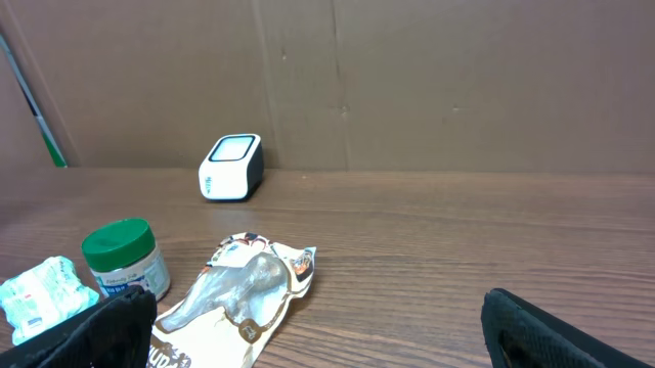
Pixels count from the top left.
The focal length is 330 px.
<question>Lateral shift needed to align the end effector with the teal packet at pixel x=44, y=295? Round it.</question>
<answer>The lateral offset of the teal packet at pixel x=44, y=295 from the gripper fingertips is 32 centimetres left.</answer>
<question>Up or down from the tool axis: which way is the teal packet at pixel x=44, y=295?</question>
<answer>For pointing at the teal packet at pixel x=44, y=295, the required vertical shift in the end effector's frame is down.</answer>
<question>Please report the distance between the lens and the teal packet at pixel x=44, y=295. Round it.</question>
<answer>The camera is separated from the teal packet at pixel x=44, y=295 by 38 centimetres.</answer>
